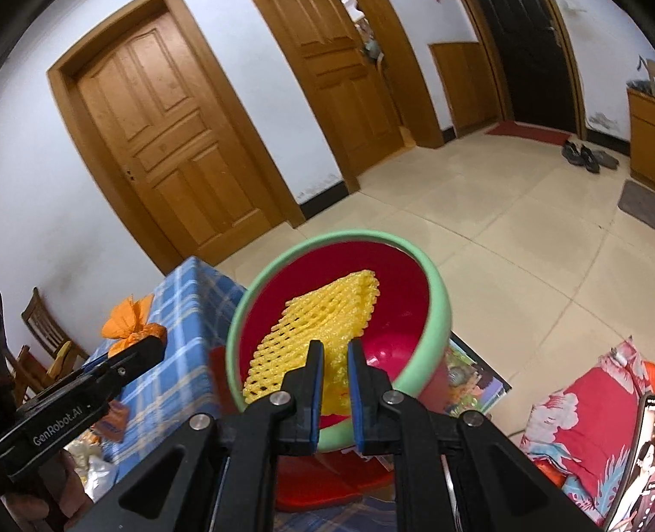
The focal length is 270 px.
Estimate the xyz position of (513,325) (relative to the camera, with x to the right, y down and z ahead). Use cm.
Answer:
(56.2, 17.1, 63.6)

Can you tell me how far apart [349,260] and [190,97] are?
1.68 m

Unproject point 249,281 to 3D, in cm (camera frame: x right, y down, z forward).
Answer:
(-44.5, 8.8, 146.6)

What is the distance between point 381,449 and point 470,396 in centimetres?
37.4

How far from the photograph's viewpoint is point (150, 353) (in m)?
0.13

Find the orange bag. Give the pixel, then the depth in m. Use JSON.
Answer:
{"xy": [133, 322], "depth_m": 0.155}

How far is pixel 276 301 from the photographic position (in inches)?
13.54

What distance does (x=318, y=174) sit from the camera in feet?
5.35

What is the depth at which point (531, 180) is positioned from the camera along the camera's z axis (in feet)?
3.64

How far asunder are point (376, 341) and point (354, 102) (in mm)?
1965

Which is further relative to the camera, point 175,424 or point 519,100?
point 519,100

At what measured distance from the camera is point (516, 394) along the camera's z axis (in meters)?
0.49

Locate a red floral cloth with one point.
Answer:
[590,416]

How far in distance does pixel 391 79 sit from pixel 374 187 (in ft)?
3.49

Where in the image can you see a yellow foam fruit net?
(315,330)

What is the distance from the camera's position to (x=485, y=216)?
1054 mm

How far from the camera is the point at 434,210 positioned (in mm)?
1258

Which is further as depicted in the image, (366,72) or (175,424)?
(366,72)

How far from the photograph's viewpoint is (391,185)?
1.65 metres
